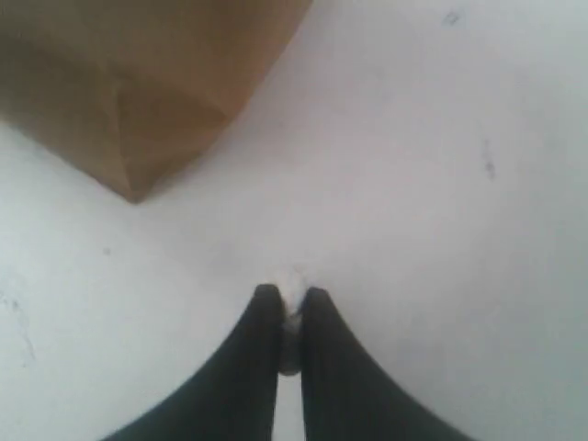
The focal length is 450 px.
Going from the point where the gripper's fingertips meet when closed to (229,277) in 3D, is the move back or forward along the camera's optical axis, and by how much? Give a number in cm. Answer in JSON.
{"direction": "forward", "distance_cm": 2.3}

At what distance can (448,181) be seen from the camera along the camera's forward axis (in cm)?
16.0

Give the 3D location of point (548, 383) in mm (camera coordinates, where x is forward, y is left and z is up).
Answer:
(142, -79, -57)

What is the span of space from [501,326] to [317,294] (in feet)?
0.23

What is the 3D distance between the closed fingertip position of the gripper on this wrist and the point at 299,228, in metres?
0.04

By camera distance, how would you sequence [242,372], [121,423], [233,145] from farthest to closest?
[233,145], [121,423], [242,372]

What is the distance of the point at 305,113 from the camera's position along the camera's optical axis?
0.537 feet

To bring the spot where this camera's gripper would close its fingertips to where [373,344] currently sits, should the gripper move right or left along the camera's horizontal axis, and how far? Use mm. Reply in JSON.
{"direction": "right", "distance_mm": 25}

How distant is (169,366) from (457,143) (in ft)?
0.40

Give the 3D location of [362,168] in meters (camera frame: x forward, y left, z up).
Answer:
(0.159, -0.024, 0.011)

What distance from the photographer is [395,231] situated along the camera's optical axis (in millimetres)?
153

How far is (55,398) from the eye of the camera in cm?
13.0

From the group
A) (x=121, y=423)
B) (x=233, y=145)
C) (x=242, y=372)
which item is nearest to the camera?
(x=242, y=372)

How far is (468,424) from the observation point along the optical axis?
13.6cm

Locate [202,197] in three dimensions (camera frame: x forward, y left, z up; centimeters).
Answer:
(15.0, 3.0, 0.1)

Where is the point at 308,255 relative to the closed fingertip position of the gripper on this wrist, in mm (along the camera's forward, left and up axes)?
(28, -5, 14)

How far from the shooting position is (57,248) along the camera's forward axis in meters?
0.14

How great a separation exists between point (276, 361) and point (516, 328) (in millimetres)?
98

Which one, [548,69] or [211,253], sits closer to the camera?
[211,253]

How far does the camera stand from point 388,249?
151mm

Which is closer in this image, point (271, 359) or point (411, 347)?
point (271, 359)

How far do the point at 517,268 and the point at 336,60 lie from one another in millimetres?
98

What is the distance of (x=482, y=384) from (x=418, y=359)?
2.1 centimetres

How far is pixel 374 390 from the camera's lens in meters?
0.07

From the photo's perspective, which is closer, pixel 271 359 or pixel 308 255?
pixel 271 359

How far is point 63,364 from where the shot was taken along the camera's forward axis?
133mm

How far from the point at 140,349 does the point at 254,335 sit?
62mm
